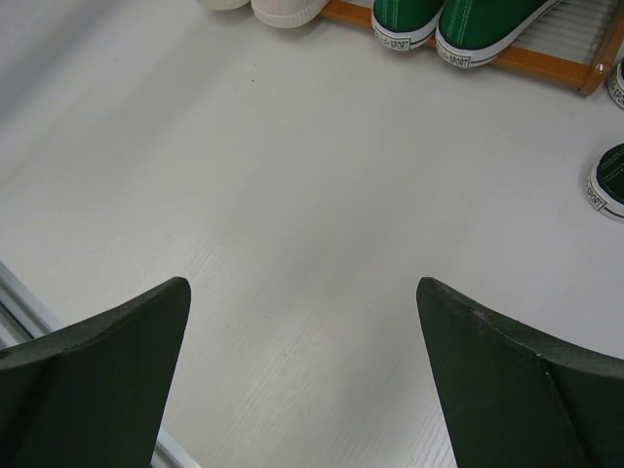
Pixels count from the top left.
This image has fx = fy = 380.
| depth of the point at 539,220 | 0.331 m |
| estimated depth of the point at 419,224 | 0.349 m |
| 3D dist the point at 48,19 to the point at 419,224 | 0.602 m |
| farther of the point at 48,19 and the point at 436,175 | the point at 48,19 |
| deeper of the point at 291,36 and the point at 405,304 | the point at 291,36 |
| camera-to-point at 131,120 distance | 0.454 m |
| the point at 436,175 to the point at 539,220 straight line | 0.098 m |
